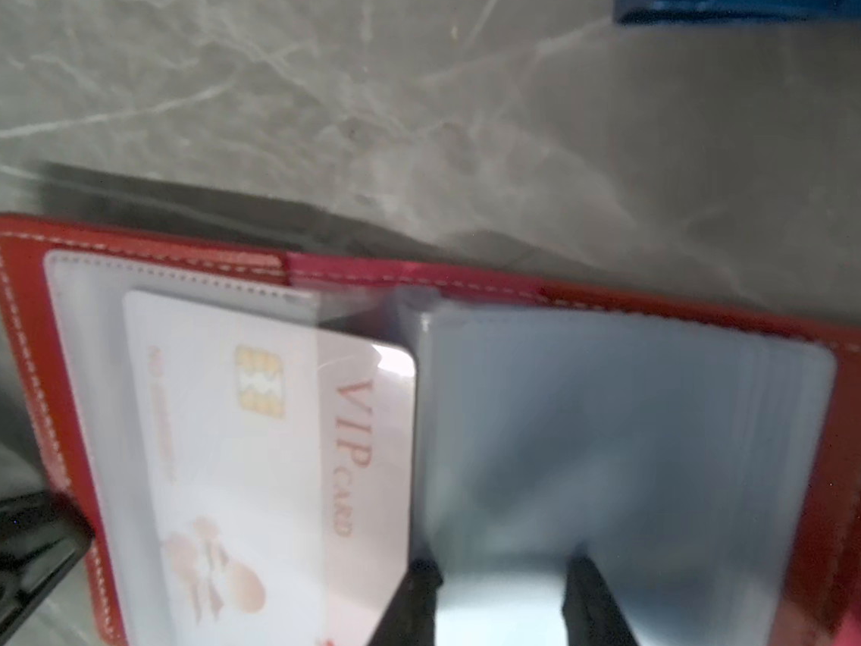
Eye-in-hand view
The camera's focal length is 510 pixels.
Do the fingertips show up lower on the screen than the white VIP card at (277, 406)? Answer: Yes.
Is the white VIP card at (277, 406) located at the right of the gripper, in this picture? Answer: no
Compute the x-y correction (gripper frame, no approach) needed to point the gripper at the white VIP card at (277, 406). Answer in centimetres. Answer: To center the white VIP card at (277, 406) on the tool axis, the gripper moves 3.7 centimetres left and 3.1 centimetres up.
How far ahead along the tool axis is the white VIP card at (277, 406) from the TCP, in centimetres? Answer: The axial distance from the jaws to the white VIP card at (277, 406) is 1.2 centimetres.
